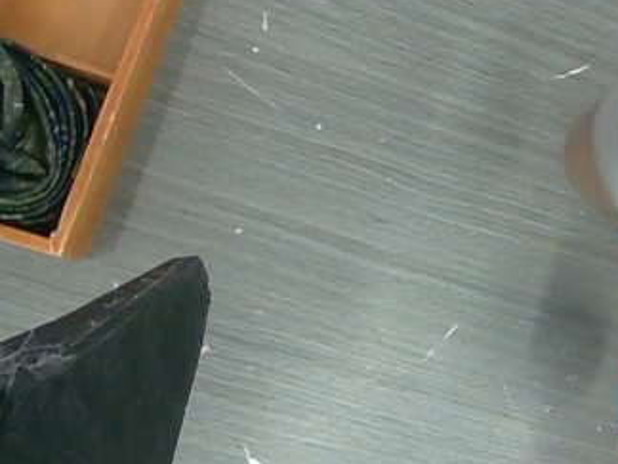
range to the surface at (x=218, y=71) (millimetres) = 425
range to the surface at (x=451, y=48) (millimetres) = 434
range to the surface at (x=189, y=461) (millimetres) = 413
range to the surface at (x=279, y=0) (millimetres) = 429
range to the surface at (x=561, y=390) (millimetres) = 427
